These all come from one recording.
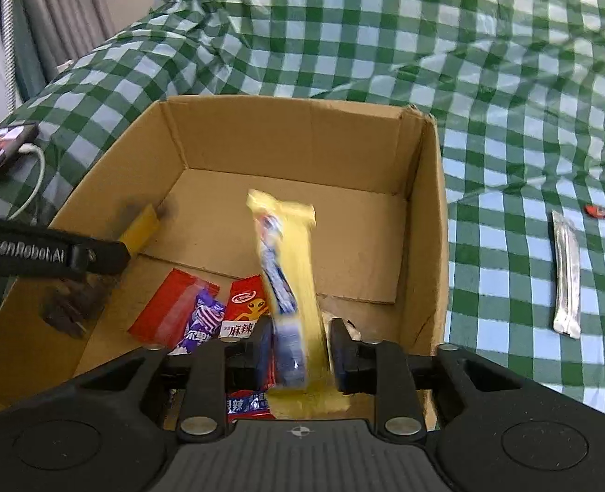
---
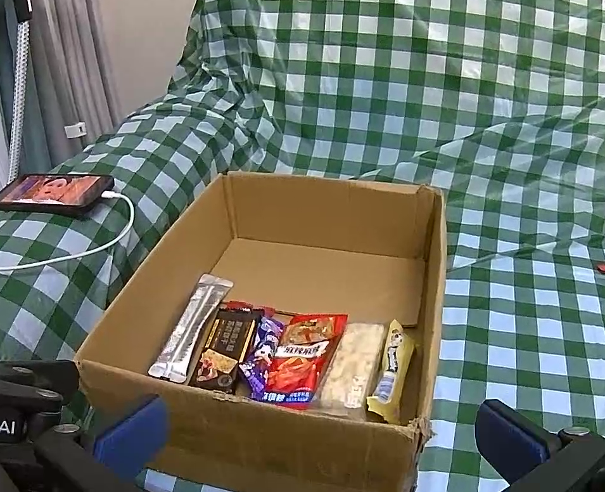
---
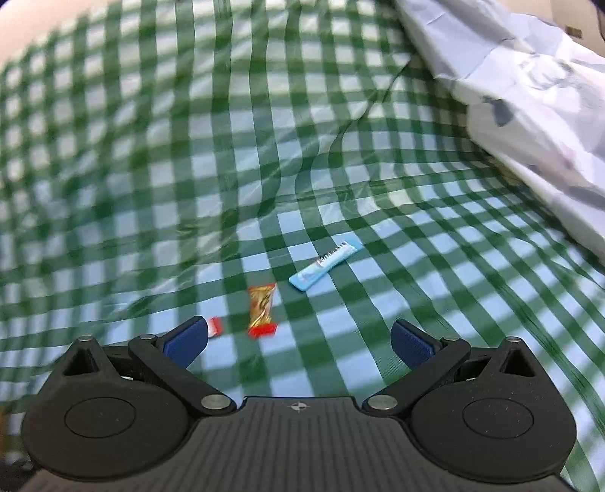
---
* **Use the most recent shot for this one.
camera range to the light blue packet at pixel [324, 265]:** 32.5 cm
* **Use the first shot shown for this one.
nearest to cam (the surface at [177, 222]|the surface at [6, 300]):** the surface at [6, 300]
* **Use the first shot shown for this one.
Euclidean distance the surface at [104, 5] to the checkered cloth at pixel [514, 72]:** 101.1 cm
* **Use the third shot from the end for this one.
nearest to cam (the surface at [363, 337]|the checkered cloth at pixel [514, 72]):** the surface at [363, 337]
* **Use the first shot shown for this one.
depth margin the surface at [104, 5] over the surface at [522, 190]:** 31.4 cm
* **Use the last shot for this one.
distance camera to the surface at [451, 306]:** 26.2 cm
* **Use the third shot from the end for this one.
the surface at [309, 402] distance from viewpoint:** 12.0 cm
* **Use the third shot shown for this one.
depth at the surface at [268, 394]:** 21.5 cm
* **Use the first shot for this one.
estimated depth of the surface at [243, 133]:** 34.0 cm
